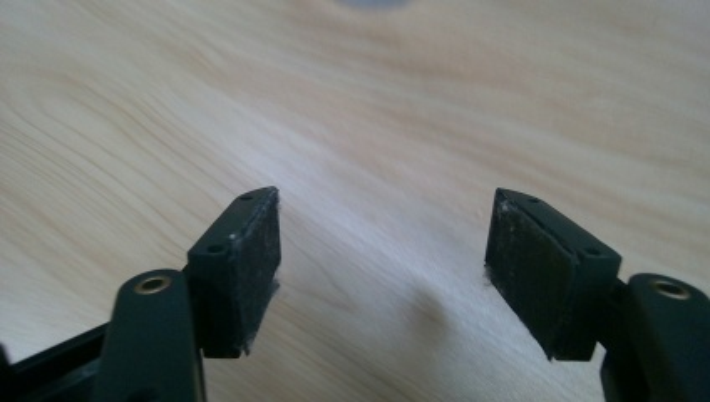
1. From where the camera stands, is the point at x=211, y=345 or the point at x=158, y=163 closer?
Closer: the point at x=211, y=345
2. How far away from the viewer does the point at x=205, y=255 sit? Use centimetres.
The camera is 6.8 cm from the point at x=205, y=255.
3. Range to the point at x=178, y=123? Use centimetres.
Roughly 15.3 cm from the viewpoint.
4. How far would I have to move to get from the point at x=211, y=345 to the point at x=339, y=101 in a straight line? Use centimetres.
Straight line: 12.3 cm.
